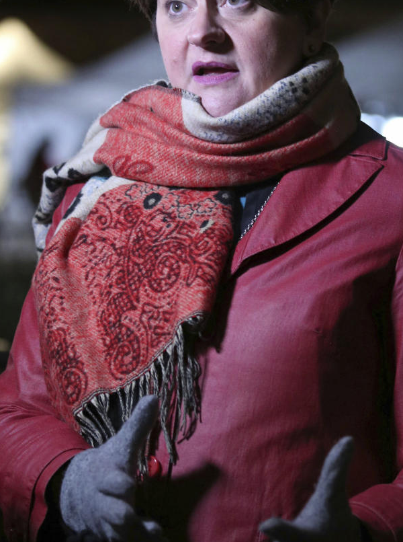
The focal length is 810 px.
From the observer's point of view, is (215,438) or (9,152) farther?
(9,152)

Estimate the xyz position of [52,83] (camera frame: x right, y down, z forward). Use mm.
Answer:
(-1751, -2201, 9457)

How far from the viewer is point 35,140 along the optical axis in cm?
1025

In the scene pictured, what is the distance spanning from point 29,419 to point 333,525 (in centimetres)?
66

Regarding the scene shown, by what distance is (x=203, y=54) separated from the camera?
1.37 m

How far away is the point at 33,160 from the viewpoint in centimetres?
820

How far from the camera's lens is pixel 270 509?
4.16 ft

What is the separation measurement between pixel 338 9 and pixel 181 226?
822 centimetres

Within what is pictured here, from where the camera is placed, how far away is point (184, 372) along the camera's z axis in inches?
51.3

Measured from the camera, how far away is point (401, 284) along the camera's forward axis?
49.9 inches

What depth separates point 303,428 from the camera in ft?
4.12

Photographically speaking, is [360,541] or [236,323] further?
[236,323]

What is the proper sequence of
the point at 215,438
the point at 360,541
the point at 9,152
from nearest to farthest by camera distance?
1. the point at 360,541
2. the point at 215,438
3. the point at 9,152

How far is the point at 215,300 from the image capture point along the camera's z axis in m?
1.32

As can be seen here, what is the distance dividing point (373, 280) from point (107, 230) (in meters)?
0.51

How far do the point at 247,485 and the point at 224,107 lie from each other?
2.06 feet

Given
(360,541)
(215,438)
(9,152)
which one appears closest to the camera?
(360,541)

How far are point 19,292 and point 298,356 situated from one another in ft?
20.7

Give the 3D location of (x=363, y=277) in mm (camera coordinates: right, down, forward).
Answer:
(255, 10, 1262)

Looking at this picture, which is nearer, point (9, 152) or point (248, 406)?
point (248, 406)

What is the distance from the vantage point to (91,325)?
4.71 feet

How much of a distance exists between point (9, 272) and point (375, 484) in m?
6.80

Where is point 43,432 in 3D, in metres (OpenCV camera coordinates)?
(-0.27, 0.28, 1.42)
